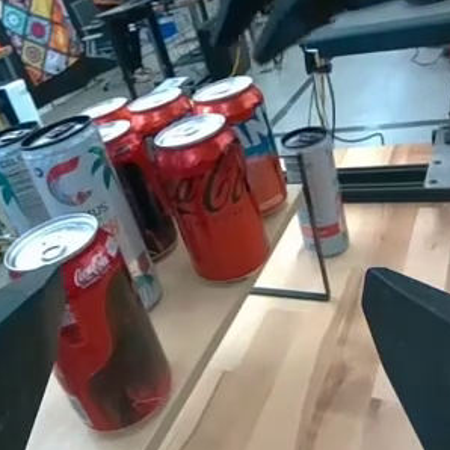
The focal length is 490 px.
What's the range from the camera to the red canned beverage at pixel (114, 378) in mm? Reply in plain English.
Approximately 271 mm.
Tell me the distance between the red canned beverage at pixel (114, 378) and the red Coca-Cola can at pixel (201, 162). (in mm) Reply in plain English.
About 158 mm, straight-line.
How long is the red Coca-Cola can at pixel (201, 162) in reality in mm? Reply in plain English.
Estimated 130 mm.
